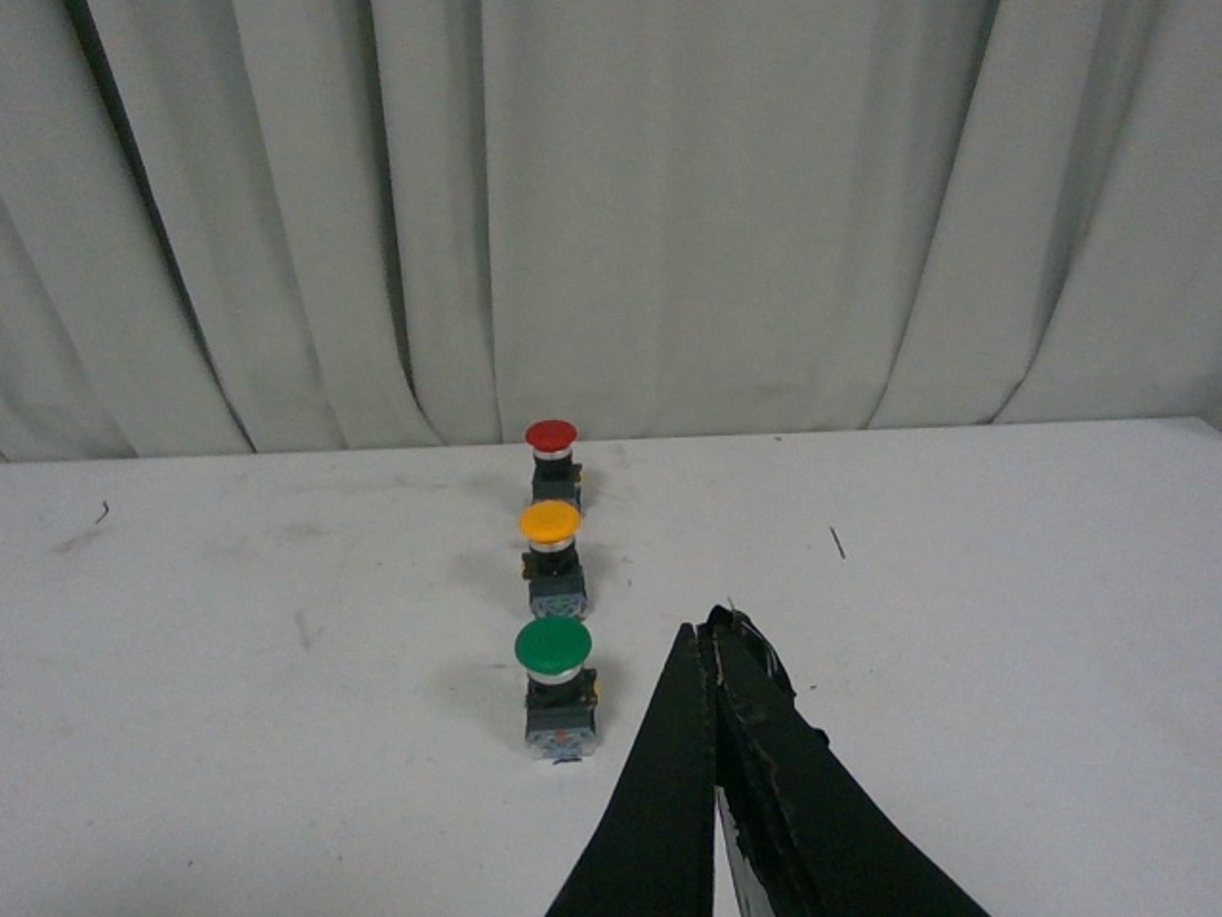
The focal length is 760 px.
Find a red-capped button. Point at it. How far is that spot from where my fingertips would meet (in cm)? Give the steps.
Where the fingertips would meet: at (672, 638), depth ≈ 10.0 cm
Red-capped button: at (548, 434), depth ≈ 55.4 cm
Forward = object depth - fingertip depth = 55.4 - 10.0 = 45.4 cm
Right of the fingertips ≈ -5.4 cm
Down from the fingertips ≈ -4.6 cm
Distance = sqrt(forward^2 + right^2 + down^2) = sqrt(45.4^2 + (-5.4)^2 + (-4.6)^2) = 46.0 cm
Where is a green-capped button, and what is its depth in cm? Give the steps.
Pixel: (554, 644)
Opposite edges: (516, 646), (590, 646)
Span in the image = 590 - 516 = 74 px
Physical span ≈ 3.7 cm
Depth = focal length * physical span / span in the image = 760 * 3.7 / 74 = 38.0 cm
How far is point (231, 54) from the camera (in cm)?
49.1
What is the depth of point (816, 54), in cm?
49.3
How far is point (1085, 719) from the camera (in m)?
0.42
